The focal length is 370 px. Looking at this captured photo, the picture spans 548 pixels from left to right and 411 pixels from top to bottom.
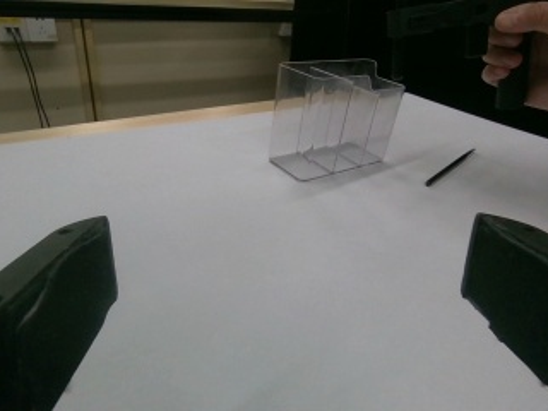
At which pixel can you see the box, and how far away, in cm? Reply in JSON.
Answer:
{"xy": [333, 117], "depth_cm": 34.4}

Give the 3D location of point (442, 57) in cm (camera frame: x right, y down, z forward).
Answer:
(46.5, -41.0, 105.2)

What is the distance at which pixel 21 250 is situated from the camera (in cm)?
23.7

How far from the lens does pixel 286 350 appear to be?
0.200 metres

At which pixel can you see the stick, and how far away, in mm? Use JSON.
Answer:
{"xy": [449, 168], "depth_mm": 430}

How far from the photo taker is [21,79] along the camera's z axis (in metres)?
1.186

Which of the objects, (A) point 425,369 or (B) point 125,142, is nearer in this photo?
(A) point 425,369

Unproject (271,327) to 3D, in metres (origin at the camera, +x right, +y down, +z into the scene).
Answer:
(-0.002, 0.070, 0.212)

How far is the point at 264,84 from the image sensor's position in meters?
1.810

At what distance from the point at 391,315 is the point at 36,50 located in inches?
55.25

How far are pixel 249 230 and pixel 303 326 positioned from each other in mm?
96

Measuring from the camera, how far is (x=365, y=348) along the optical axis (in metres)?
0.209

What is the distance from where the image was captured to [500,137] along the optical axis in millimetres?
547

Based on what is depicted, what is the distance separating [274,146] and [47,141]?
24.0 centimetres

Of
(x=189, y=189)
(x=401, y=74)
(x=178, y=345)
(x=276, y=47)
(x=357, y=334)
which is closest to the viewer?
(x=178, y=345)

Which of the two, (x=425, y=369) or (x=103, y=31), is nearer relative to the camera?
(x=425, y=369)

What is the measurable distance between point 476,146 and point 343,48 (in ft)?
3.045

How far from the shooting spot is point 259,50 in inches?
67.02

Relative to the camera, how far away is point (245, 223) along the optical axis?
0.972 feet
